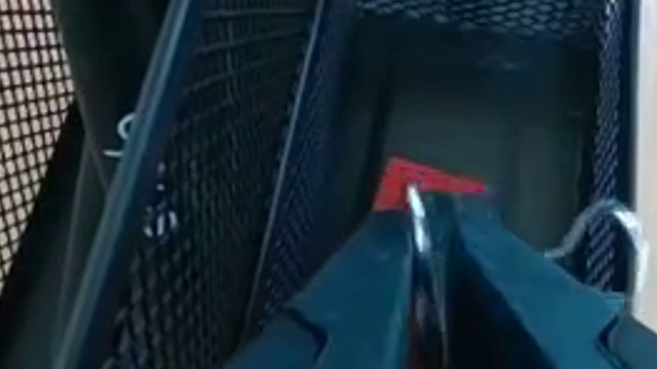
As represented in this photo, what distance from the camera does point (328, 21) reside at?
0.461 ft

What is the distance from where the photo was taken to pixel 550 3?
15.4 cm

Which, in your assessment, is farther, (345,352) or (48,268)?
(48,268)

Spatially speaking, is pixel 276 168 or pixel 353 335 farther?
pixel 276 168

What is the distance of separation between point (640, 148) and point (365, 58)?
58mm

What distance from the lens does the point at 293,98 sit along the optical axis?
12.8 centimetres

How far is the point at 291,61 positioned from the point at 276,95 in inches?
0.42

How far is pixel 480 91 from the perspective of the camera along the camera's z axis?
0.539ft

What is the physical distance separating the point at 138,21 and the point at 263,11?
0.066 feet

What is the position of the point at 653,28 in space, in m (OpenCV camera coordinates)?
(0.069, -0.033, 0.168)

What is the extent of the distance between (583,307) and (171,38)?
46 mm

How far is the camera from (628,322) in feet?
0.245

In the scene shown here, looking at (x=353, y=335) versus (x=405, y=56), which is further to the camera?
(x=405, y=56)

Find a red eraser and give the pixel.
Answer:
[425,183]

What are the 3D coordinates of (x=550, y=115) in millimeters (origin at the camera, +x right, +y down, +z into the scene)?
(45, -14, 161)

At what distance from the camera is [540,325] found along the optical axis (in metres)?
0.074

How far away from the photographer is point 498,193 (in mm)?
156

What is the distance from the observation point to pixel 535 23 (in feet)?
0.527
